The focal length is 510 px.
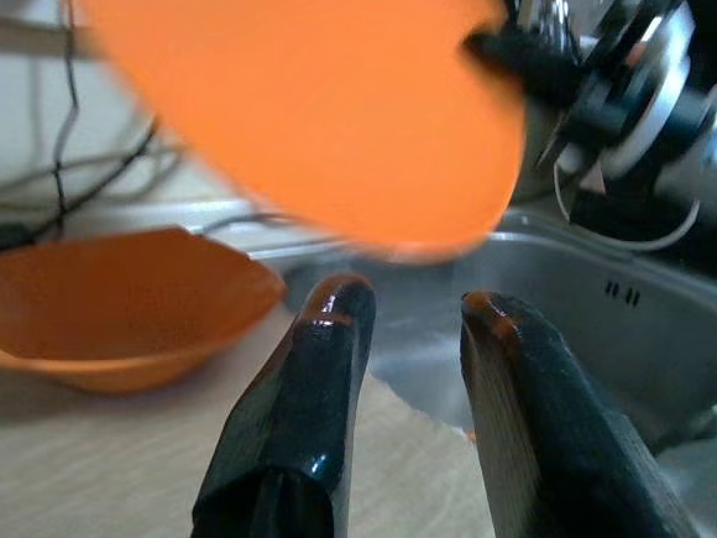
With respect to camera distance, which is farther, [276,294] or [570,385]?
[276,294]

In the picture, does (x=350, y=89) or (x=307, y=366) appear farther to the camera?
(x=350, y=89)

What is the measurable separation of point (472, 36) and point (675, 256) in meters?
0.533

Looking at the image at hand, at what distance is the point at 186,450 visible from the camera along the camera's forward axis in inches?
10.51

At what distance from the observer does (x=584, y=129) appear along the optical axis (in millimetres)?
242

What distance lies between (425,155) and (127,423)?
0.717 feet

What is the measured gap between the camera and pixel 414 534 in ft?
0.752

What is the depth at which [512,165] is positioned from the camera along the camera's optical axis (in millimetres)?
230

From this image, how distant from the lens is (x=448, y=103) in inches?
9.36

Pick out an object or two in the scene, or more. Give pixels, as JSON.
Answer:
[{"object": "orange bowl", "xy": [116, 304]}]

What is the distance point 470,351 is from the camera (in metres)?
0.094

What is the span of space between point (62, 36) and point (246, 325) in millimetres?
317

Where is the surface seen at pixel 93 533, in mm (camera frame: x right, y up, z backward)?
(-115, -115, -220)

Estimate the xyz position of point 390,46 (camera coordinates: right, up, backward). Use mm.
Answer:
(15, 106, -235)

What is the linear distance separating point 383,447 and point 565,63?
22.3 centimetres

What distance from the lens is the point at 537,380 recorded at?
0.215 ft

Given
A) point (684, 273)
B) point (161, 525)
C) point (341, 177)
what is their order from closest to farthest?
1. point (341, 177)
2. point (161, 525)
3. point (684, 273)

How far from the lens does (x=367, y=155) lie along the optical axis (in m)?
0.196
